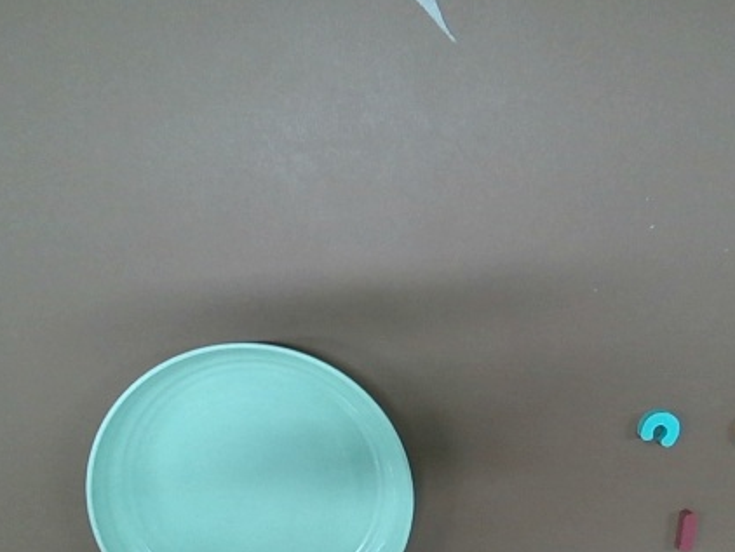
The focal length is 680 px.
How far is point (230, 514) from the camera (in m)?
0.432
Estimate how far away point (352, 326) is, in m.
0.410
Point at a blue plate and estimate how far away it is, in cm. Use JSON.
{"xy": [249, 493], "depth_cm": 43.0}
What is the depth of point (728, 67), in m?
0.381
